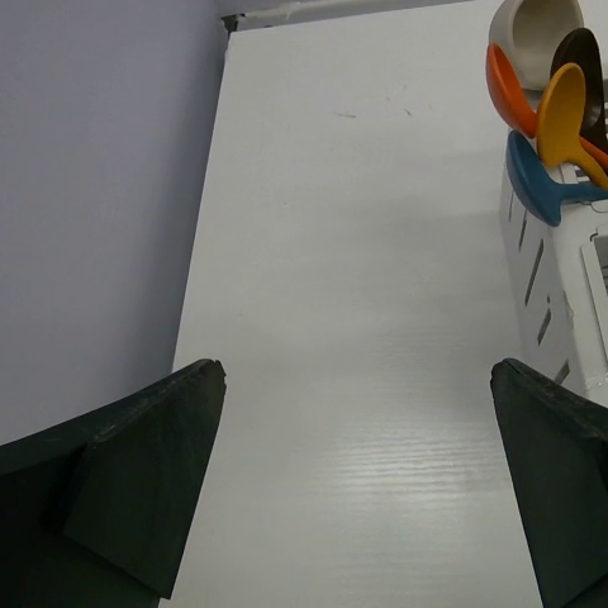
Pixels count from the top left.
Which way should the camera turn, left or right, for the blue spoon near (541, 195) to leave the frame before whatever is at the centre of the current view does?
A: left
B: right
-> A: left
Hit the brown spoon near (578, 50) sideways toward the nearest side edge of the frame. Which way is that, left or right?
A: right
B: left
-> A: right
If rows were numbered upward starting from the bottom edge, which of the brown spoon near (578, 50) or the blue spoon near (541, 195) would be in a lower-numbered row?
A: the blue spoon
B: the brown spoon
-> A: the blue spoon
